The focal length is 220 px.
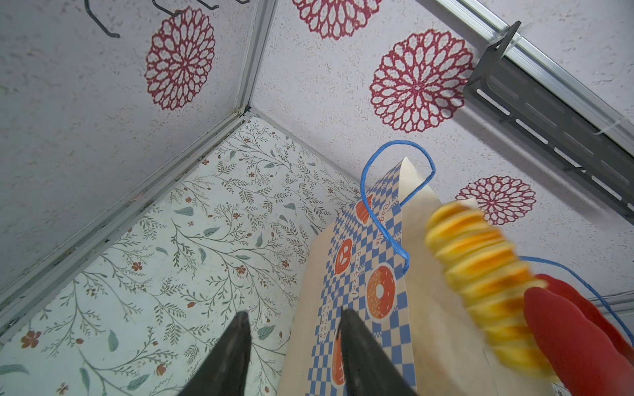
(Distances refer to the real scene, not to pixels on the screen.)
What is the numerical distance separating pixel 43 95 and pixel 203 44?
26.2cm

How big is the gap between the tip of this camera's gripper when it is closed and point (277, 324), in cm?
33.6

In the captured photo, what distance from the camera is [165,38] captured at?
1.091 ft

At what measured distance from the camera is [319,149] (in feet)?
2.324

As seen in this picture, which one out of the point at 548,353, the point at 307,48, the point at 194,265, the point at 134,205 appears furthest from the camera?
the point at 307,48

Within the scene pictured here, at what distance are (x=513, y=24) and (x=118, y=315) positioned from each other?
0.747m

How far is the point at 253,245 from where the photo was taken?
1.458 feet

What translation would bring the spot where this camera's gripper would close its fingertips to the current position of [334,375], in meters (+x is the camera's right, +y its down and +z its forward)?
(0.038, 0.124, 0.136)

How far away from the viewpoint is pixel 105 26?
253mm

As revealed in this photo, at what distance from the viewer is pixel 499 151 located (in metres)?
0.527

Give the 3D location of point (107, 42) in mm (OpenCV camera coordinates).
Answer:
(-228, -173, 265)

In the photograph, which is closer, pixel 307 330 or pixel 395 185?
pixel 395 185

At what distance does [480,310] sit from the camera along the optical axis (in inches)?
7.52

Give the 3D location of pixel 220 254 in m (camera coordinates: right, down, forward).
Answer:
(-0.143, 0.101, 0.411)

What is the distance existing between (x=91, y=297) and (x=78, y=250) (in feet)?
0.323

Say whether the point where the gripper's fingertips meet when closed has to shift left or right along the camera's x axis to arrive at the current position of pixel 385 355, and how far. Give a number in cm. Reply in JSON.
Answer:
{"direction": "right", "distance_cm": 2.7}

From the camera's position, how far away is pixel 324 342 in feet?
0.905

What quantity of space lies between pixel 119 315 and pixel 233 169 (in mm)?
316

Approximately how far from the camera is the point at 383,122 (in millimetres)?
588

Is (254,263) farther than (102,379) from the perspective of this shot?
Yes

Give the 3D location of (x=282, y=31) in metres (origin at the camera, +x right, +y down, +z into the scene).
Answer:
(-0.039, -0.377, 0.541)

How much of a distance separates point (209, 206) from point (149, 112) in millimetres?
186

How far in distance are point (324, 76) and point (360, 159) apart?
0.246 meters

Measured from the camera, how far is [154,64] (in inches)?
13.45

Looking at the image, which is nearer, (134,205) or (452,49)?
(134,205)

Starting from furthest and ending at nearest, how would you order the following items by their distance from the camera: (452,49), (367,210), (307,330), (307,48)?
(307,48) → (452,49) → (307,330) → (367,210)

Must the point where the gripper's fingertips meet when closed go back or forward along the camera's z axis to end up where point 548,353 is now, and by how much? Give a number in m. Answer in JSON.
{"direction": "forward", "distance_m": 0.047}
